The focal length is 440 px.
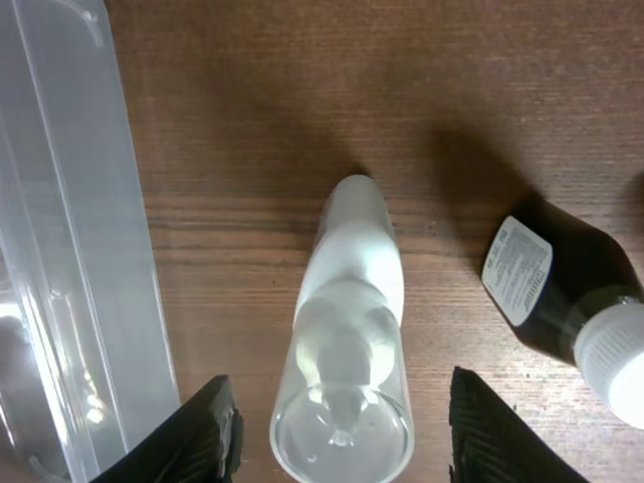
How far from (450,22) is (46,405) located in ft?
1.01

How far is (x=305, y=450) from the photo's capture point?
86 millimetres

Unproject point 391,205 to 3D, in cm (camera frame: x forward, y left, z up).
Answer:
(21.4, -3.4, 1.8)

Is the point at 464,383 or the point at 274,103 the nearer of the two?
the point at 464,383

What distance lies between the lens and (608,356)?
0.384 feet

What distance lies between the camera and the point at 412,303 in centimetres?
23.0

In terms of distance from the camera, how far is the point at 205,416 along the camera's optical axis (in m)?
0.07

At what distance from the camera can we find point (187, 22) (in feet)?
0.64

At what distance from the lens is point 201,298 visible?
236 mm

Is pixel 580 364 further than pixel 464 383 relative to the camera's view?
Yes

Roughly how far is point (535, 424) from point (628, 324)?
6.28 inches

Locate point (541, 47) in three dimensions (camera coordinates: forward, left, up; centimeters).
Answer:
(18.8, -9.6, 8.5)

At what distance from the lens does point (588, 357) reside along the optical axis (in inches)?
4.89

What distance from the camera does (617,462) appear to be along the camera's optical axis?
254 mm

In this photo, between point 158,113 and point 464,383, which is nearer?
point 464,383

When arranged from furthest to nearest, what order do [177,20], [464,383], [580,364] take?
[177,20] > [580,364] > [464,383]

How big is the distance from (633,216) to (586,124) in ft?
0.17

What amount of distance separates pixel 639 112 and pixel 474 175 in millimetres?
77

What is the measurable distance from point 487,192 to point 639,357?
112 millimetres

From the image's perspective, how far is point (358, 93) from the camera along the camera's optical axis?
19.9cm

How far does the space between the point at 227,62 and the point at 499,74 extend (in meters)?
0.12

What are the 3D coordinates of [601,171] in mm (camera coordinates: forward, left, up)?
(203, -132, 33)

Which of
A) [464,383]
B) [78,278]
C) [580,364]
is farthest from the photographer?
[78,278]
